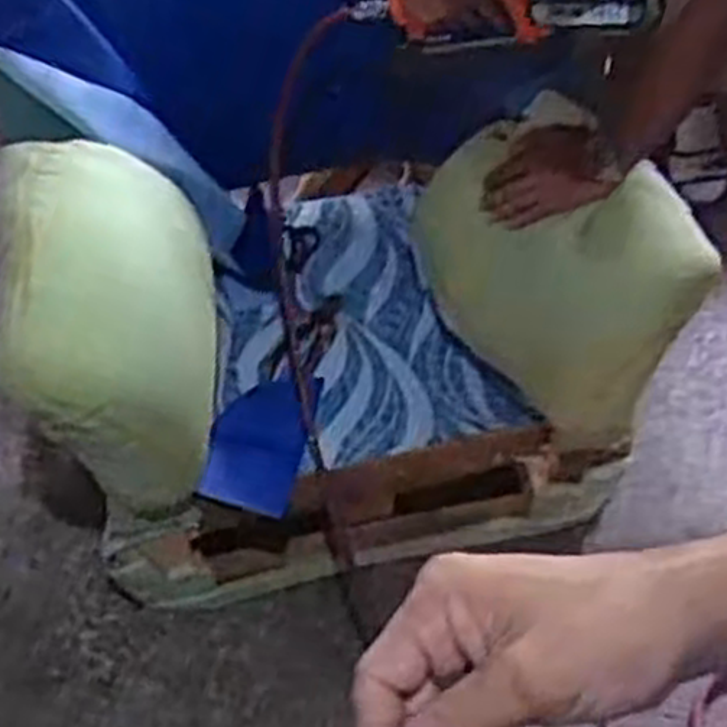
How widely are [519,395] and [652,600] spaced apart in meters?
1.140

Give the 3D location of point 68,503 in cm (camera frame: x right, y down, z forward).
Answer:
(-45.1, 21.5, 176.1)

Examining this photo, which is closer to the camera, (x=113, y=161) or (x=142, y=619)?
(x=113, y=161)

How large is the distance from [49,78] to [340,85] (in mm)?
383

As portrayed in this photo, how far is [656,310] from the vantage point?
136.5cm

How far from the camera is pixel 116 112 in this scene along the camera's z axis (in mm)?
1499

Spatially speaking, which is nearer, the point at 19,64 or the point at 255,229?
the point at 19,64

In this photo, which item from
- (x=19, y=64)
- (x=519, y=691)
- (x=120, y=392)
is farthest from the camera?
(x=19, y=64)

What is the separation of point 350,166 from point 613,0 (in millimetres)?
764

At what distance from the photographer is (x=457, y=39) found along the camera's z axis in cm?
142.4

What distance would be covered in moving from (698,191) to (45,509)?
121.5 cm

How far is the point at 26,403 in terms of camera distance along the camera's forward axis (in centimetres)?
122.7

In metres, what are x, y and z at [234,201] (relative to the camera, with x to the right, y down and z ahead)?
(-0.189, -0.238, 1.685)

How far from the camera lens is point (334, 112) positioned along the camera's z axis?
160.5cm

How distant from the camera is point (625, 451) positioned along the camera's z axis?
1.578m

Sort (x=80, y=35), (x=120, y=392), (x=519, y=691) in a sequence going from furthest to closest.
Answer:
(x=80, y=35)
(x=120, y=392)
(x=519, y=691)

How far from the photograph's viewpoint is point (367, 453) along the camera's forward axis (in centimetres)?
147.8

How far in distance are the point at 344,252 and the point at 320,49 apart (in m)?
0.355

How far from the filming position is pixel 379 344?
5.336ft

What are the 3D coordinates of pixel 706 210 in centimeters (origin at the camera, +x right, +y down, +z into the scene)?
(58.8, -26.6, 203.9)

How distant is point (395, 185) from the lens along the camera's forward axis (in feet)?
5.805

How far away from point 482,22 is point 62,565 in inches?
37.89

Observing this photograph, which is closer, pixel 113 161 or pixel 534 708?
pixel 534 708
